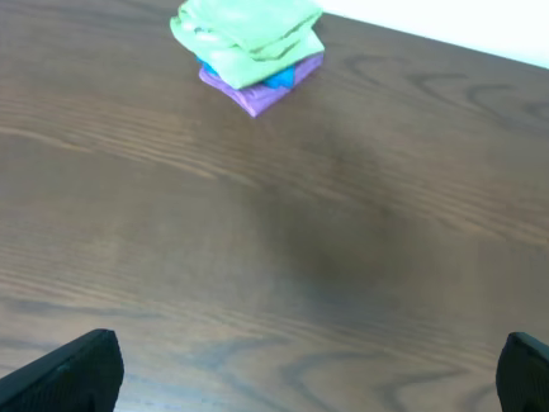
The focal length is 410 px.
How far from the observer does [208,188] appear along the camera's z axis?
0.54 m

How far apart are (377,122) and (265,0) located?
0.749 ft

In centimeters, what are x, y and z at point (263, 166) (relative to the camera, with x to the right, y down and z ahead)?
(-1.4, -5.3, 55.6)

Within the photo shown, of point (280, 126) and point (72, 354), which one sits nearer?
point (72, 354)

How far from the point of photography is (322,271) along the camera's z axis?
50.6 centimetres

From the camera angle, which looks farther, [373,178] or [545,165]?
[545,165]

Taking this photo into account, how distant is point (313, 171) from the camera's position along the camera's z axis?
1.838 ft

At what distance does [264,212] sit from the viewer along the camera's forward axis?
530mm

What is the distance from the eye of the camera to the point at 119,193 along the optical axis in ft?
1.71

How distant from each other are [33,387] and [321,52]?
638 millimetres

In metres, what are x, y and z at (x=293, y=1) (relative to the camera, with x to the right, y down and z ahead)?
(0.026, -0.277, 0.557)

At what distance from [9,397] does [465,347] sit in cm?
52.1

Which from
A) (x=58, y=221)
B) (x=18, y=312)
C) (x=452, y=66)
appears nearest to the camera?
(x=18, y=312)

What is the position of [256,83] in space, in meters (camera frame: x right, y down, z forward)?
(-0.023, -0.169, 0.571)

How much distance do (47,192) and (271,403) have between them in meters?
0.36

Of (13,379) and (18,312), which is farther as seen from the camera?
(18,312)

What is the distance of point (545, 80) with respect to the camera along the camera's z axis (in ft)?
2.21

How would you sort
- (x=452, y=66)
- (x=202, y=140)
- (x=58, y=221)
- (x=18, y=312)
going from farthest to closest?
(x=452, y=66) → (x=202, y=140) → (x=58, y=221) → (x=18, y=312)

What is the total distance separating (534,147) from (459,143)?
12.8 cm

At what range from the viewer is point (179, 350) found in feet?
1.50

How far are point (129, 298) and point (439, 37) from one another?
0.65 metres

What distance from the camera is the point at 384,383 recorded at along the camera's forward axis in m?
0.46

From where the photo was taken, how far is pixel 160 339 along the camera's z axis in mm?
460
